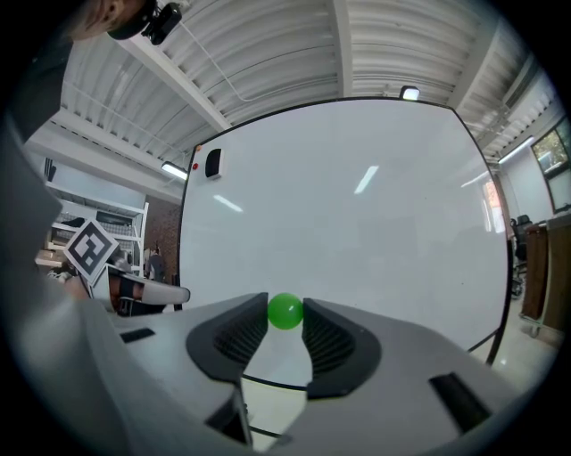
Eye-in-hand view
The point at (202,135) to the small green ball magnet located at (285,312), how far (centimetres)?

253.5 centimeters.

How far is the small green ball magnet located at (285,312) from where the picture was taken (centimetres)?

10.0 centimeters.

Distance from camera to the point at (202,135) minus distance to the point at (281,115): what is it (centimetres)?

128.3 centimeters.

Straight-line distance, the point at (175,190) to the point at (203,269) (centimetres)?

339.7 centimeters.

Could you estimate how much farther the point at (175,190) is from the camera than the point at (307,153) (centimetres)?

228.7 centimeters.

